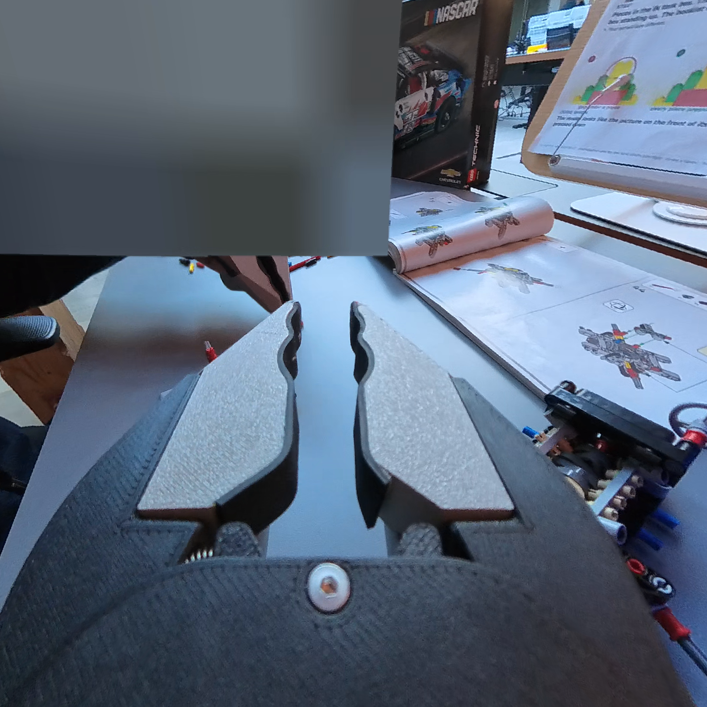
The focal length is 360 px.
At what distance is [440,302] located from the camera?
1.101 ft

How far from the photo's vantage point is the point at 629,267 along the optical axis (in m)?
0.362

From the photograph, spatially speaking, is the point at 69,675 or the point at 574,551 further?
the point at 574,551

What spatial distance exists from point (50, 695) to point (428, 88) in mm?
744

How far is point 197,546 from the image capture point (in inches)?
2.35

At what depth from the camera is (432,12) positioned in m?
0.527

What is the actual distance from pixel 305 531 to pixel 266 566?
0.489 ft

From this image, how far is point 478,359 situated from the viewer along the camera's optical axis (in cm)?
28.3

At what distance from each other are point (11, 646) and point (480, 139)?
70.9cm

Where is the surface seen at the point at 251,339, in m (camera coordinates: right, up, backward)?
(-0.032, 0.005, -0.107)

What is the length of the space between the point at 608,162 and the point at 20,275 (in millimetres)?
612

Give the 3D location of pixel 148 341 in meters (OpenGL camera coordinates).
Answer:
(-0.199, 0.012, -0.334)

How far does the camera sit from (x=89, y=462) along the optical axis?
0.748 ft

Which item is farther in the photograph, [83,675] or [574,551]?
[574,551]

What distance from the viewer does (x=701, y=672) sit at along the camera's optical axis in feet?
0.472

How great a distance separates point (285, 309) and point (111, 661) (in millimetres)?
96

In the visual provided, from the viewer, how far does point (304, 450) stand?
226 mm

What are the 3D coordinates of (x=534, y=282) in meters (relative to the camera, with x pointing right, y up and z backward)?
(0.170, 0.069, -0.353)

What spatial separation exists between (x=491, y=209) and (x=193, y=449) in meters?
0.438

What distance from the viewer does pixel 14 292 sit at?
1.125 ft
